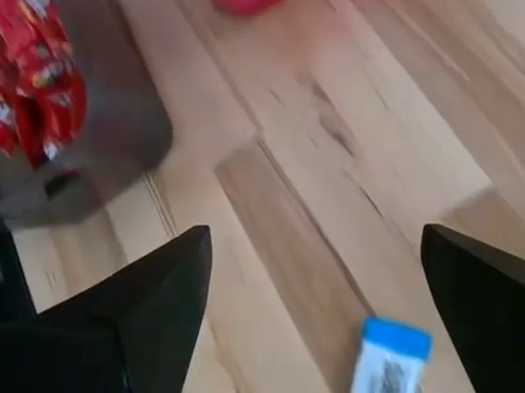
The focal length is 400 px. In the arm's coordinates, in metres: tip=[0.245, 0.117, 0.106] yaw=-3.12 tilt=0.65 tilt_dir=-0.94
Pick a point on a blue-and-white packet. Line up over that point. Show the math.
Blue-and-white packet: pixel (397, 344)
Going straight down, the gripper lands at: (391, 239)
Error right in the image ≈ 0.002 m
Error up in the image ≈ -0.053 m
Image right, in the arm's axes = (cos(yaw), sin(yaw)) = (cos(-3.12), sin(-3.12)) = (-1.000, -0.022)
Image up, in the arm's axes = (-sin(yaw), cos(yaw)) = (0.022, -1.000)
Move = error right · image right + error up · image up = 0.002 · (-1.000, -0.022) + (-0.053) · (0.022, -1.000) = (-0.003, 0.053) m
New position = tip + move = (0.245, 0.117) + (-0.003, 0.053) = (0.242, 0.170) m
Length of the move = √((-0.003)² + 0.053²) = 0.053 m
Lined up already (within 0.02 m)? 0.053 ≥ 0.02, so no
